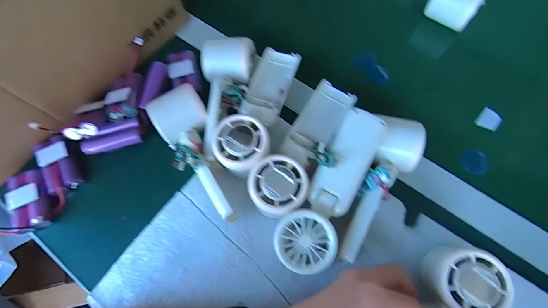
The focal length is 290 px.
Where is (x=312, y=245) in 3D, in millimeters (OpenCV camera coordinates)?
(34, 81, 254)

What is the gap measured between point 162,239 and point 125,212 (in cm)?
6.6

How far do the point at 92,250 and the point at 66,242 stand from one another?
0.032 m

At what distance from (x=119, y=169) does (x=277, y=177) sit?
204mm

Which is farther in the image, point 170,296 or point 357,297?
point 170,296

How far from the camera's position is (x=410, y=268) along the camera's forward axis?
28.9 centimetres

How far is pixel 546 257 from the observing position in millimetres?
306

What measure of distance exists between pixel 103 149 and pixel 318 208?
0.260 metres

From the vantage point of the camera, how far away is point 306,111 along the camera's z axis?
323 millimetres

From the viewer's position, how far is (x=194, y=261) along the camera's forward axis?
0.297m

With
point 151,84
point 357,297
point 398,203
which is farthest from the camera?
point 151,84

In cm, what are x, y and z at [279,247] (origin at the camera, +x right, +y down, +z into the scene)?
(0.5, 8.2, 25.5)

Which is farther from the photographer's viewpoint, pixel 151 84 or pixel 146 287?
pixel 151 84

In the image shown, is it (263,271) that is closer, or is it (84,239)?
(263,271)

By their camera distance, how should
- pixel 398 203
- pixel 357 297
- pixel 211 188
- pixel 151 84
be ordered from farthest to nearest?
pixel 151 84 > pixel 398 203 > pixel 211 188 > pixel 357 297

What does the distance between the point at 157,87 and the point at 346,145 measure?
9.56 inches

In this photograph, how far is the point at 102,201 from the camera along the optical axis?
1.119ft

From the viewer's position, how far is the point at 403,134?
0.976 feet

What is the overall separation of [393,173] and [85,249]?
0.345 meters

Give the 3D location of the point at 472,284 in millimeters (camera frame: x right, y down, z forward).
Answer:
(163, 107, 237)

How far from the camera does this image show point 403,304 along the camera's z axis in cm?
22.7

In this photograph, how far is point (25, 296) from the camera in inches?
29.88

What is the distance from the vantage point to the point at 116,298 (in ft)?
0.970
